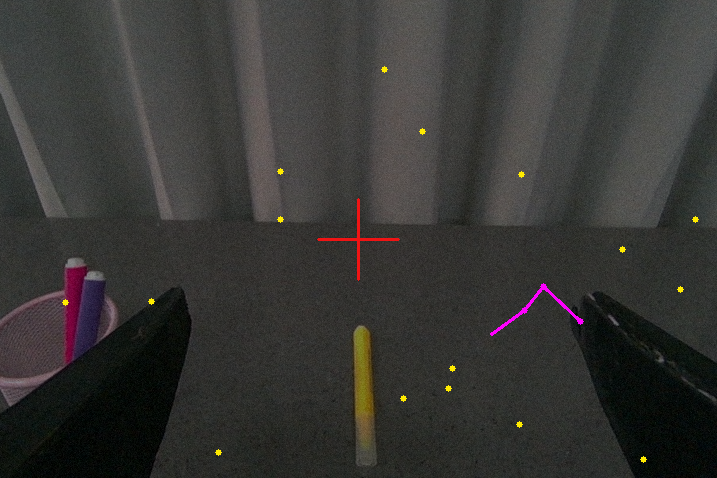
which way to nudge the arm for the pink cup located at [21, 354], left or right It's left for the pink cup located at [21, 354].
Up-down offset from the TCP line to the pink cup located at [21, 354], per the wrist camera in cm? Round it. Shift 21 cm down to line up.
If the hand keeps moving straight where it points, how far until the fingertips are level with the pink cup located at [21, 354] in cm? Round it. Estimated 17 cm.
